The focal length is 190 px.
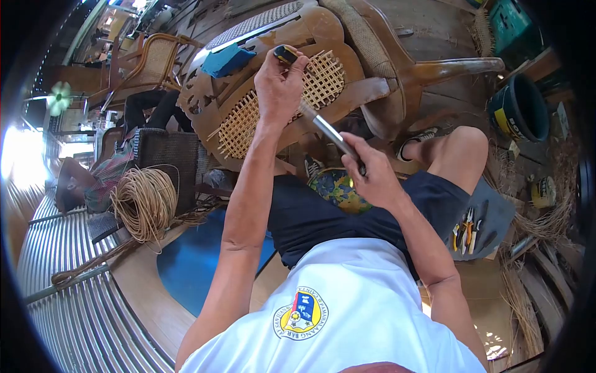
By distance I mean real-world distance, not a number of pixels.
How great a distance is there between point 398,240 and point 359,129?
58.6 cm

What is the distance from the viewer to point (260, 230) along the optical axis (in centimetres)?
33.8

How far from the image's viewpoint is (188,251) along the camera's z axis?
0.746 meters

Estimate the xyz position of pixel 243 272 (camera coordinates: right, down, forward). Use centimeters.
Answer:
(-8.5, 11.9, 27.4)

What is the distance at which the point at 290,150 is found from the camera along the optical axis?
3.130ft

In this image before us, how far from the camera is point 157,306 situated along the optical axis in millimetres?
476

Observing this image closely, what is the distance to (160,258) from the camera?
2.280ft

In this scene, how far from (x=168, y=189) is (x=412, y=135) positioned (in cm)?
97.2

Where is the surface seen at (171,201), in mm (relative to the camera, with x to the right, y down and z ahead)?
(-471, 20, 597)

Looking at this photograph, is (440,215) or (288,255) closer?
(440,215)

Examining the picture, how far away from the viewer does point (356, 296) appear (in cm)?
23.5

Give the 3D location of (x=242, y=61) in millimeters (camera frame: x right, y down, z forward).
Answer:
(-143, -343, 382)

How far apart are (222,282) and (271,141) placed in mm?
227

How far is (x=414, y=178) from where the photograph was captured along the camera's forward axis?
0.426m

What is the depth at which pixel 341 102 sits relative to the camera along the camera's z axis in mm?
391

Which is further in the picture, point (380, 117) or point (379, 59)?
point (380, 117)

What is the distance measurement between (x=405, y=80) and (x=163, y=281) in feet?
3.533

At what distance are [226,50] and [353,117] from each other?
24.81 inches

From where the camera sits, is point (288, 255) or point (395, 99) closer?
point (395, 99)

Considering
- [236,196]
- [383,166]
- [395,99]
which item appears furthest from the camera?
[395,99]

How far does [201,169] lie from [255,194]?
1079 millimetres

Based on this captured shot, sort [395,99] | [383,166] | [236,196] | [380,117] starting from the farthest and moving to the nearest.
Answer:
[380,117] → [395,99] → [236,196] → [383,166]

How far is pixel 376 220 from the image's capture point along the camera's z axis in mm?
434
